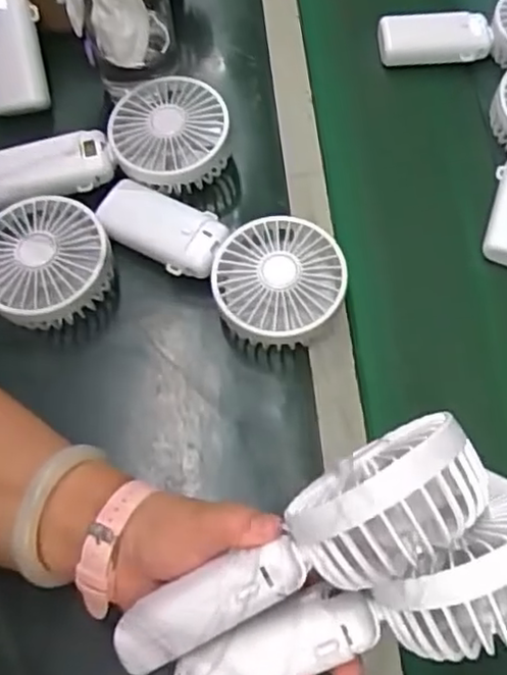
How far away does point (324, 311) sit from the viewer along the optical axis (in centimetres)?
43.6

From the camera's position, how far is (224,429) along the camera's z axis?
44.5 cm

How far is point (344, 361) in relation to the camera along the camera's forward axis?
18.64 inches

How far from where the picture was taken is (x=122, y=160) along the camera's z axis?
488 millimetres

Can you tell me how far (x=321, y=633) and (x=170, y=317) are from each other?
226mm

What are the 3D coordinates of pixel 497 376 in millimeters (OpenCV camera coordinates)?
(180, 29, 509)

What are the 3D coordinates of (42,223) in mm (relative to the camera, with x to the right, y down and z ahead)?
(-145, -78, 468)

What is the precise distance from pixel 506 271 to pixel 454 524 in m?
0.280

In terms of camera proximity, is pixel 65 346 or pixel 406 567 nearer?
pixel 406 567

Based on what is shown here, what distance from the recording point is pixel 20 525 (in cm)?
38.0

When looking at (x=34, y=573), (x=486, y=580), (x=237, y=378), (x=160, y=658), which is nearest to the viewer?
(x=486, y=580)

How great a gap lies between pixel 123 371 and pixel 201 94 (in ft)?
0.687

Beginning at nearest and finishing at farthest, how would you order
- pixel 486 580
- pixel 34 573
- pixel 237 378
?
pixel 486 580
pixel 34 573
pixel 237 378

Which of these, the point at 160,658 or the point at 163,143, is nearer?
the point at 160,658

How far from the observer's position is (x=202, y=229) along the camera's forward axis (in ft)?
1.533

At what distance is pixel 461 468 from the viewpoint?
11.44 inches

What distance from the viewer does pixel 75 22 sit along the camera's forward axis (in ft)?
1.537

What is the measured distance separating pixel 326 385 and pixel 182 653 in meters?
0.206

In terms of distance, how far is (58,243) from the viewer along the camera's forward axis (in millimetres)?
455

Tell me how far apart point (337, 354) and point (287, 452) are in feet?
0.262

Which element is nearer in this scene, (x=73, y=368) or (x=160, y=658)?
(x=160, y=658)

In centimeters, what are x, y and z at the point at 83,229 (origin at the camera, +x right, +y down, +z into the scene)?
(-11.4, -7.2, 45.5)

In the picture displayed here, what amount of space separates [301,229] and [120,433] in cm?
17.9
